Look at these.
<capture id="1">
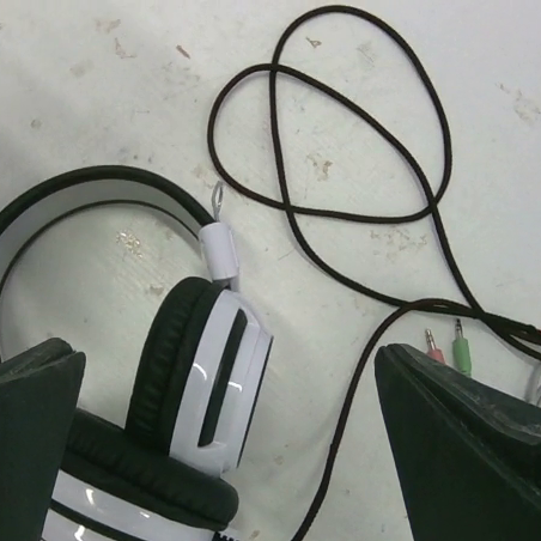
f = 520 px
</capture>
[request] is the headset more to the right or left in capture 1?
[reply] left
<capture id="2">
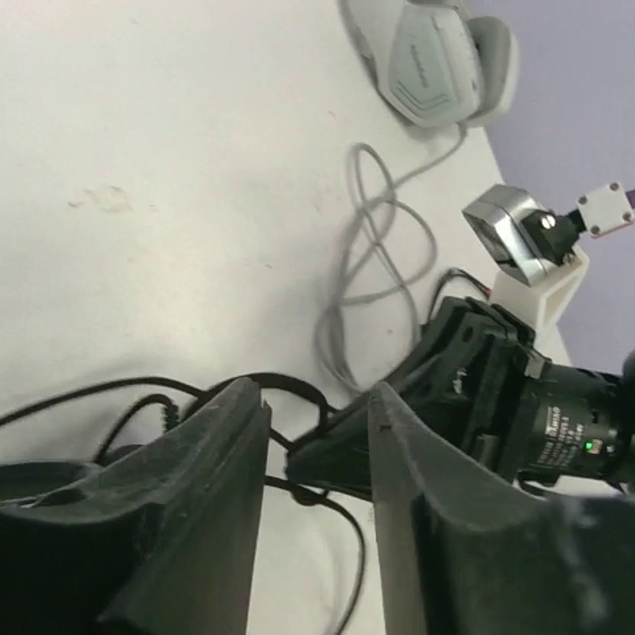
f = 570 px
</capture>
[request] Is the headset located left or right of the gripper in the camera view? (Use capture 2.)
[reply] right
